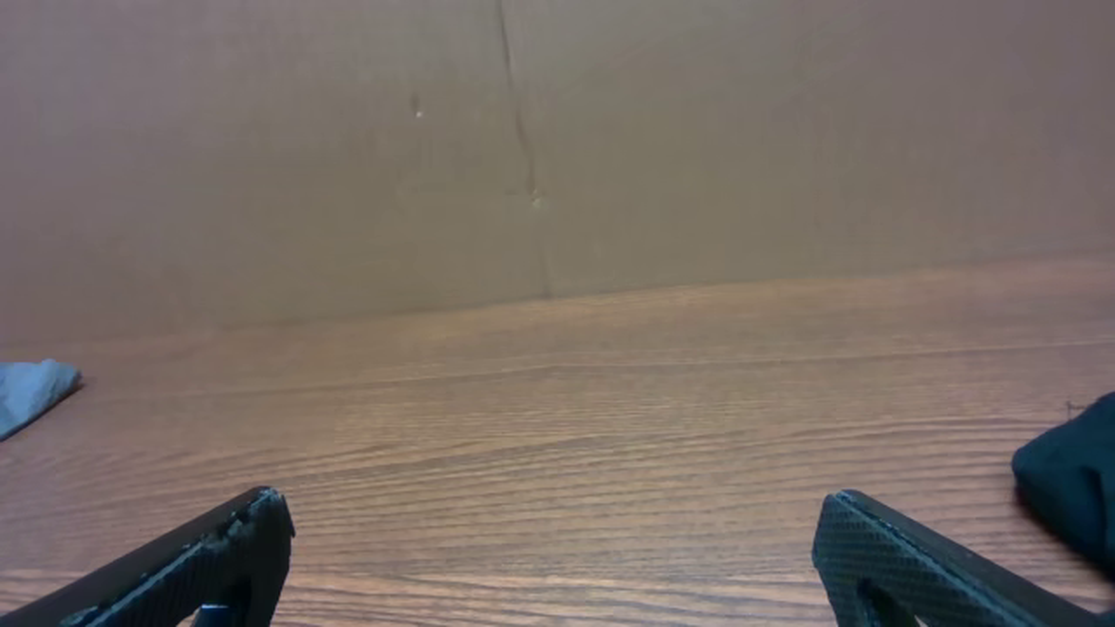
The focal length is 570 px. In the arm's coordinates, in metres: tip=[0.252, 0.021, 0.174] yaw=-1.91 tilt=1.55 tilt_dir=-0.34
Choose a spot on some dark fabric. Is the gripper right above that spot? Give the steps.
Dark fabric: at (1063, 464)
Where the gripper would land: below the image
Error right in the image ~ 0.237 m
Error up in the image ~ 0.152 m
Image right, in the arm's axes = (cos(yaw), sin(yaw)) = (cos(-1.91), sin(-1.91)) = (-0.333, -0.943)
Image up, in the arm's axes = (-sin(yaw), cos(yaw)) = (0.943, -0.333)
Move = error right * image right + error up * image up = 0.237 * (-0.333, -0.943) + 0.152 * (0.943, -0.333) = (0.064, -0.274) m
Goal = tip + move = (0.252, 0.021) + (0.064, -0.274) = (0.316, -0.253) m
Length of the move = sqrt(0.064**2 + (-0.274)**2) = 0.281 m
Lined up (within 0.02 m)? 0.281 >= 0.02, so no
